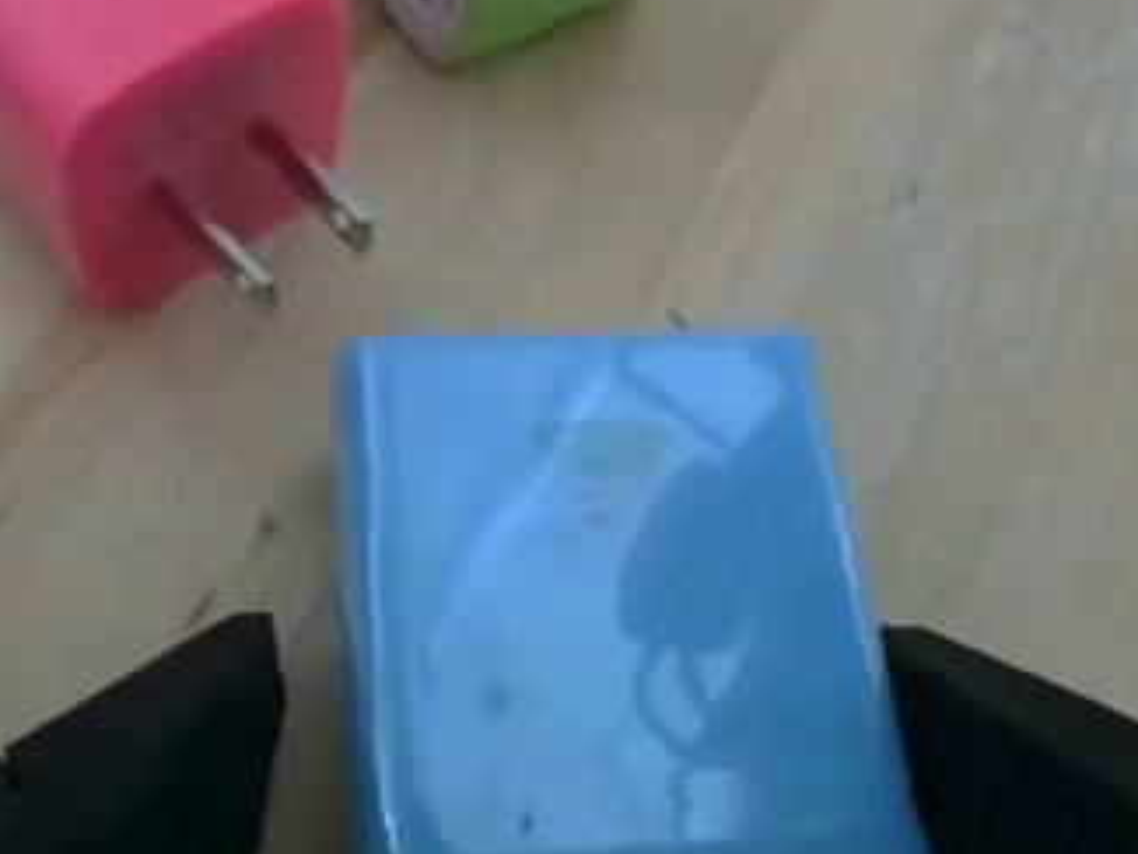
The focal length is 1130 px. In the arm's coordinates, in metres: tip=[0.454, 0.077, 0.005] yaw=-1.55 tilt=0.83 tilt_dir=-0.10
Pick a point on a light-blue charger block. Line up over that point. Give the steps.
Light-blue charger block: pixel (600, 603)
Spot straight below the gripper: (556, 660)
Gap right in the image ≈ -0.002 m
Gap up in the image ≈ -0.002 m
Image right, in the arm's axes = (cos(yaw), sin(yaw)) = (cos(-1.55), sin(-1.55)) = (0.021, -1.000)
Image up, in the arm's axes = (-sin(yaw), cos(yaw)) = (1.000, 0.021)
Move = gap right × image right + gap up × image up = -0.002 × (0.021, -1.000) + (-0.002) × (1.000, 0.021) = (-0.002, 0.002) m
New position = tip + move = (0.454, 0.077) + (-0.002, 0.002) = (0.452, 0.079) m
Length of the move = √((-0.002)² + 0.002²) = 0.003 m
Lined up before the move (within 0.02 m)? 0.003 < 0.02, so yes
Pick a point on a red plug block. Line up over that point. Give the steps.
Red plug block: pixel (110, 61)
Spot straight below the gripper: (556, 660)
Gap right in the image ≈ -0.044 m
Gap up in the image ≈ 0.043 m
Image right, in the arm's axes = (cos(yaw), sin(yaw)) = (cos(-1.55), sin(-1.55)) = (0.021, -1.000)
Image up, in the arm's axes = (-sin(yaw), cos(yaw)) = (1.000, 0.021)
Move = gap right × image right + gap up × image up = -0.044 × (0.021, -1.000) + 0.043 × (1.000, 0.021) = (0.042, 0.045) m
New position = tip + move = (0.454, 0.077) + (0.042, 0.045) = (0.496, 0.122) m
Length of the move = √(0.042² + 0.045²) = 0.062 m
Lined up before the move (within 0.02 m)? 0.062 ≥ 0.02, so no
